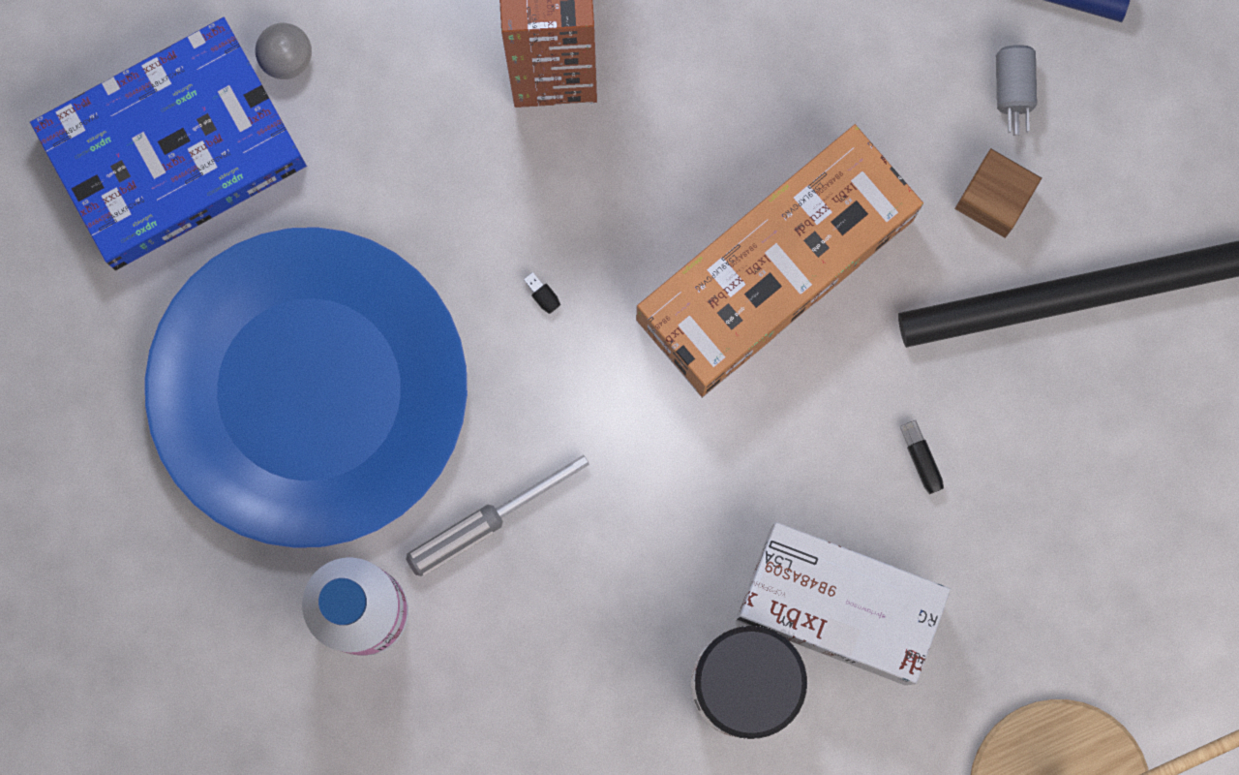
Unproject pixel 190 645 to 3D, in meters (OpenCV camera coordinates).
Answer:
(-0.298, 0.179, 1.947)

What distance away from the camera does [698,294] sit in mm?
1904

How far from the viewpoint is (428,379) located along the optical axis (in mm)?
1957

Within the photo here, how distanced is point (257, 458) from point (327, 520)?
2.68 inches

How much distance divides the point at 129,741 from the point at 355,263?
36.6 centimetres

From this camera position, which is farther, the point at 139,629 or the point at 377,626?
the point at 139,629

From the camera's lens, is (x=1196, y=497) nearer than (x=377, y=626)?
No

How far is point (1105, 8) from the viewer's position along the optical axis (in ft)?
6.489

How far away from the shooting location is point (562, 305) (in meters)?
1.975

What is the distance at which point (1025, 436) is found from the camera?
6.444ft

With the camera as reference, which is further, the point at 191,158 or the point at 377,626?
the point at 191,158

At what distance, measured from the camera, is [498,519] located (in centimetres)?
193.9

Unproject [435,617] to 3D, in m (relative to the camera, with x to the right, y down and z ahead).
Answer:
(-0.128, 0.160, 1.949)

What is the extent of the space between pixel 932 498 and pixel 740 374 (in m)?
0.160

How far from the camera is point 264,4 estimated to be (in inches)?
78.79

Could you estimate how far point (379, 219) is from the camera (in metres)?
1.983

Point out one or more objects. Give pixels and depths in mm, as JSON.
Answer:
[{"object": "ball", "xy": [283, 50], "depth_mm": 1957}, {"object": "box", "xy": [167, 144], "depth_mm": 1947}]

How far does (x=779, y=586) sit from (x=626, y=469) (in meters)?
0.154
